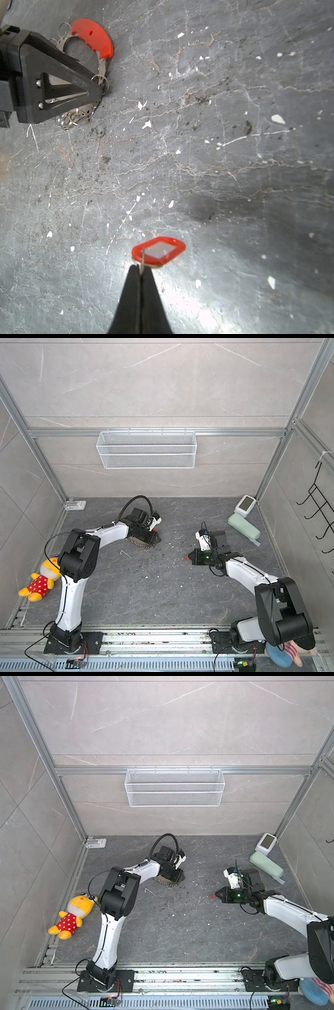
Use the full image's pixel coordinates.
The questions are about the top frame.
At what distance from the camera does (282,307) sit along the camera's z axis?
13.1 centimetres

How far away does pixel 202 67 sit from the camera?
0.584 feet

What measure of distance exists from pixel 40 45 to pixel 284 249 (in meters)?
0.270

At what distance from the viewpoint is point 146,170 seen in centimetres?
18.8

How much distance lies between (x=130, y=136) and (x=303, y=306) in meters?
0.183

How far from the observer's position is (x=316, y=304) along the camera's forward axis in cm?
12.5

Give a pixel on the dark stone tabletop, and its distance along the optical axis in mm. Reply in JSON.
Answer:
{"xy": [262, 145], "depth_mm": 149}

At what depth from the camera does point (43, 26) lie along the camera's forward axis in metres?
0.333

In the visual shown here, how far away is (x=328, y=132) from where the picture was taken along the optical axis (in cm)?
13.5

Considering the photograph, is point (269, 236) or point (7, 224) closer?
point (269, 236)

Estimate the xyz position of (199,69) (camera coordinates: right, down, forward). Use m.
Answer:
(0.029, -0.084, 0.179)

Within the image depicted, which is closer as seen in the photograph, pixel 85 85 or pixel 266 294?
pixel 266 294

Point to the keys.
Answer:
[159,250]

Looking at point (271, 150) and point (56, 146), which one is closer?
point (271, 150)

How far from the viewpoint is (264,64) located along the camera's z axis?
15.6 centimetres

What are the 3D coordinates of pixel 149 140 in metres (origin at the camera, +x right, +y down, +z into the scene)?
(-0.019, -0.025, 0.191)

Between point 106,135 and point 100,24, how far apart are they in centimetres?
15.8

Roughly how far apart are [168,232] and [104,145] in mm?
121

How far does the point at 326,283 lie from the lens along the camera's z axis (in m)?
0.125
